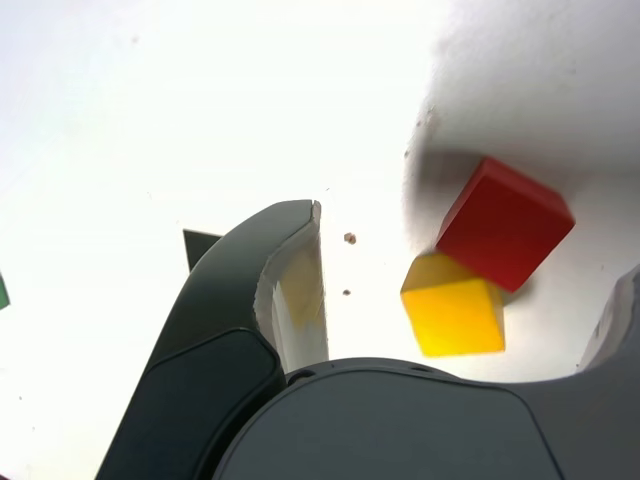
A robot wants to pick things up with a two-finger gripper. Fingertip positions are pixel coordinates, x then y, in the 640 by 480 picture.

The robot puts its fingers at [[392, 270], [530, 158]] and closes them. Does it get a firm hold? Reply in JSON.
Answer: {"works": true}

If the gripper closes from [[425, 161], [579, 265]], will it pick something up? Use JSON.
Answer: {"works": true}

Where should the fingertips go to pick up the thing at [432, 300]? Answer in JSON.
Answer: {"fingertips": [[408, 213], [541, 287]]}

